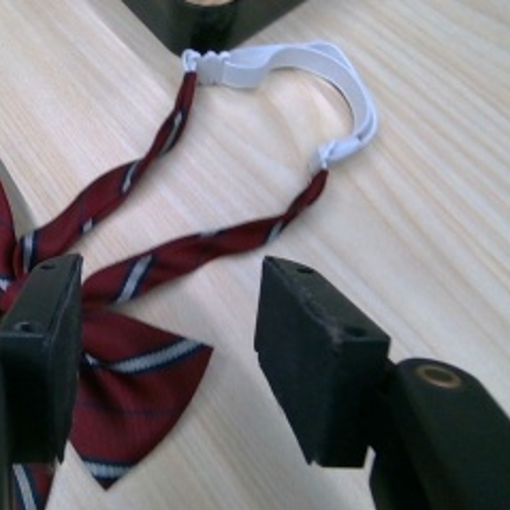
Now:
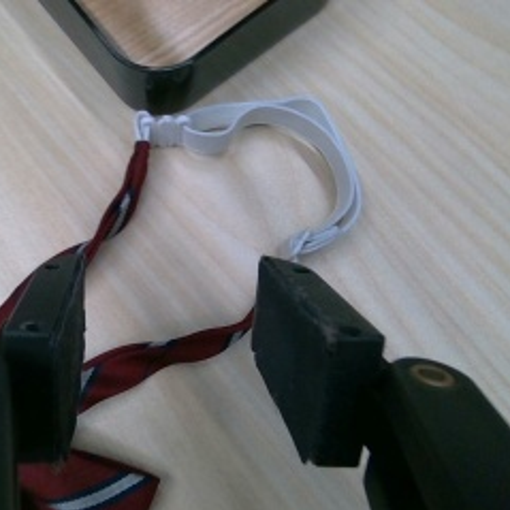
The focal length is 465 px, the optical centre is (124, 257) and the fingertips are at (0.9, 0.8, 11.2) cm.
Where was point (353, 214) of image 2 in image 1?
[370, 130]
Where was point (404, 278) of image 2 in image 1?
[414, 187]
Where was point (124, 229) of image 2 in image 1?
[172, 149]
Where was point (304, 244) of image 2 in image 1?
[330, 151]
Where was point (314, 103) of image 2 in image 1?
[333, 47]
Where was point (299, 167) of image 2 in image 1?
[320, 101]
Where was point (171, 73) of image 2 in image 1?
[216, 19]
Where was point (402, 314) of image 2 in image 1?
[414, 216]
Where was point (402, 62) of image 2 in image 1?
[402, 22]
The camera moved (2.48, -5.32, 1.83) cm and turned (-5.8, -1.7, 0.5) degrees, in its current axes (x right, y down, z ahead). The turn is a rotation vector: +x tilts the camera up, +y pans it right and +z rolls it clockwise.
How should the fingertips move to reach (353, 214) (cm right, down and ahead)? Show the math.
Match in image 1: (370, 130)
Lens distortion: small
Without the rotation = (370, 130) rotated by (5.8, 1.7, -0.5) degrees = (395, 73)
Disparity in y = 73 - 214 = -141 px
Pixels from centre = 73 - 257 = -184 px
Depth = (focal length * move down - pixels from centre * move ahead) / disparity = (465 * (-5.32) - (-184) * 1.83) / (-141) = (-2473.8 - (-336.72)) / (-141) = -2137.08 / (-141) = 15.2 cm
Right of the camera = (x - centre x) * depth / focal length = (353 - 124) * 15.2 / 465 = 7.5 cm
Down from the camera = (y - centre y) * depth / focal length = (214 - 257) * 15.2 / 465 = -1.4 cm
Offset = (right, down, depth) - fingertips = (7.5, -1.4, 15.2) - (0.9, 0.8, 11.2) = (6.6, -2.2, 4.0) cm
Is that point where the fingertips would close? no
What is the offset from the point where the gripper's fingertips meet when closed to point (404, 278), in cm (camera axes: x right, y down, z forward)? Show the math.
Match in image 1: (414, 187)
Lens distortion: small
Without the rotation = (414, 187) rotated by (5.8, 1.7, -0.5) degrees = (439, 133)
Disparity in y = 133 - 278 = -145 px
Pixels from centre = 133 - 257 = -124 px
Depth = (focal length * move down - pixels from centre * move ahead) / disparity = (465 * (-5.32) - (-124) * 1.83) / (-145) = (-2473.8 - (-226.92)) / (-145) = -2246.88 / (-145) = 15.5 cm
Right of the camera = (x - centre x) * depth / focal length = (404 - 124) * 15.5 / 465 = 9.3 cm
Down from the camera = (y - centre y) * depth / focal length = (278 - 257) * 15.5 / 465 = 0.7 cm
Offset = (right, down, depth) - fingertips = (9.3, 0.7, 15.5) - (0.9, 0.8, 11.2) = (8.4, -0.1, 4.3) cm
Is that point where the fingertips would close? no
